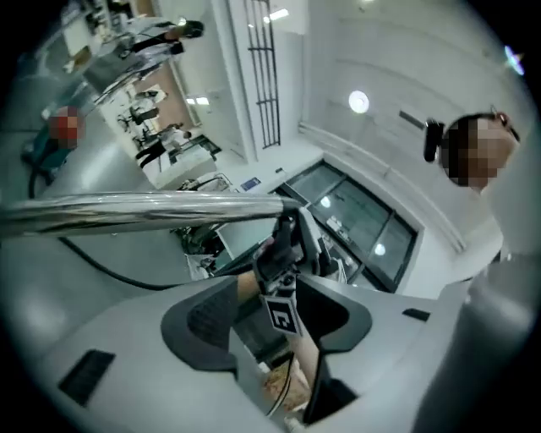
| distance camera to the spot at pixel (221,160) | 12.8 ft |
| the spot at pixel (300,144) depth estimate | 13.2 ft |
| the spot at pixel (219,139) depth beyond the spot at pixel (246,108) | 8.1 ft |
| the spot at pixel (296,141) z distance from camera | 13.5 ft |
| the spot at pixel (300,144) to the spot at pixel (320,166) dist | 3.4 ft |
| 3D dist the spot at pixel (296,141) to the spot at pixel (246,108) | 7.4 ft |
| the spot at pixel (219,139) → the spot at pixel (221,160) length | 6.0 ft |
